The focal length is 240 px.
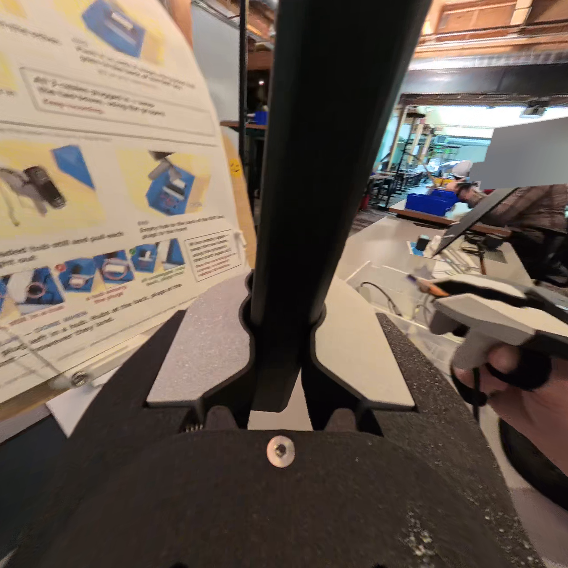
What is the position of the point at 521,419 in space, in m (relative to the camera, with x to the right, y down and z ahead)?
(0.201, 0.115, 0.202)

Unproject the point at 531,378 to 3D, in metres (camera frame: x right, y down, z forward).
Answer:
(0.169, 0.064, 0.162)

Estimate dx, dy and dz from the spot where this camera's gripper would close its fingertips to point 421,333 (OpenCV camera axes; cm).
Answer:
(22.8, 9.0, 25.0)

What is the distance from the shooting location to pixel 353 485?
0.045m

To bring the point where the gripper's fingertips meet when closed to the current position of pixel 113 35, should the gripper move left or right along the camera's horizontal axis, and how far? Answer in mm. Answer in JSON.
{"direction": "left", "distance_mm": 164}

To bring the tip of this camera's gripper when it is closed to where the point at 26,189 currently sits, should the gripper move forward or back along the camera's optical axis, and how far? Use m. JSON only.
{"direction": "forward", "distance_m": 0.036}

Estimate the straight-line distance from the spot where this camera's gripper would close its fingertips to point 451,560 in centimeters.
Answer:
12.2

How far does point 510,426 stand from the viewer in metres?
0.347

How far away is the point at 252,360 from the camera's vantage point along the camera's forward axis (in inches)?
2.87

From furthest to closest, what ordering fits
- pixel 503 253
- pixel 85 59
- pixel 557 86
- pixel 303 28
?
1. pixel 557 86
2. pixel 503 253
3. pixel 85 59
4. pixel 303 28

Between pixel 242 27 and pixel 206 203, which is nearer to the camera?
pixel 206 203

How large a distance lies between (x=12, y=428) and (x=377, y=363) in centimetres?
43.4

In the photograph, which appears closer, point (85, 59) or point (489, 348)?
point (489, 348)

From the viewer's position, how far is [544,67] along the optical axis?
3.990 meters

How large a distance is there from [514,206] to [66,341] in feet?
7.308

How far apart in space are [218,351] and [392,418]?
2.05 inches

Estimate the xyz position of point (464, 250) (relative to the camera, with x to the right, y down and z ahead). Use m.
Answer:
(0.944, -0.175, 1.243)

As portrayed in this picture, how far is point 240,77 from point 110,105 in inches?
71.69

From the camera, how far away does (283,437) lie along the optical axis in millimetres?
52

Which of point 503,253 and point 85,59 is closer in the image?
point 85,59

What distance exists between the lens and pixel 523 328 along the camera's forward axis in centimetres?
14.9

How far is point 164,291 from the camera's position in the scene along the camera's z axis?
266 mm

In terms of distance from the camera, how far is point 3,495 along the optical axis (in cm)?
23.2

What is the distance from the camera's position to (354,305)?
97mm

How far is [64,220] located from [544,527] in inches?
22.47

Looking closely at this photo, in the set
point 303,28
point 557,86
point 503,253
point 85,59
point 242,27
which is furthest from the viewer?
point 557,86

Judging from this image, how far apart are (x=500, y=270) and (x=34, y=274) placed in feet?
4.740
